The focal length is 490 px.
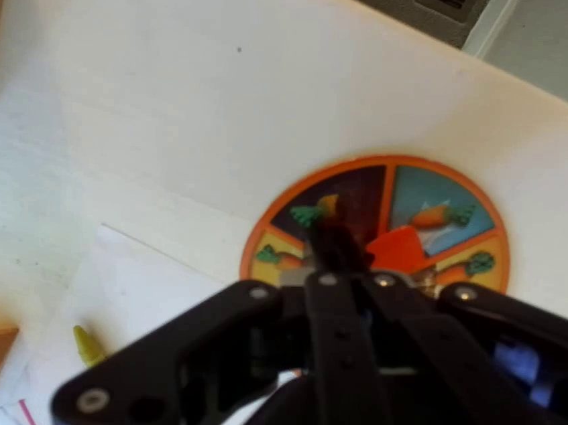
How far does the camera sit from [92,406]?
8.1 cm

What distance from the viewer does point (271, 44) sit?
14.5cm

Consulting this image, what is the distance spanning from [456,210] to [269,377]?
0.288 feet

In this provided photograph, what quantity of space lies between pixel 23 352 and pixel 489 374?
16.8 cm

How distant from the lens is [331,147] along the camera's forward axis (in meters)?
0.160

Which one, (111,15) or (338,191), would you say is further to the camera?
(338,191)

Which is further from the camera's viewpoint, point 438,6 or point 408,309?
point 438,6

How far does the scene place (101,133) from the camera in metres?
0.151

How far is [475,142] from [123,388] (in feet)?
0.425

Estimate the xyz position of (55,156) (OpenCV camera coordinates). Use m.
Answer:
(-0.074, -0.018, 0.153)

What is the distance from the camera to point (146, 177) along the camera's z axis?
159 millimetres

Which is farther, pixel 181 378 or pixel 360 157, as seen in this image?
pixel 360 157

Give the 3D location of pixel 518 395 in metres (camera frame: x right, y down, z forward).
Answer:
(0.037, 0.029, 0.083)

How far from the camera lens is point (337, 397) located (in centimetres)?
7.9

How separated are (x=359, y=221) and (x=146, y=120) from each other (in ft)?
0.255

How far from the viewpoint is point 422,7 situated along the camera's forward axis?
114.6 centimetres

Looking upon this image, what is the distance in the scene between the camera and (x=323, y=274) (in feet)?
0.430
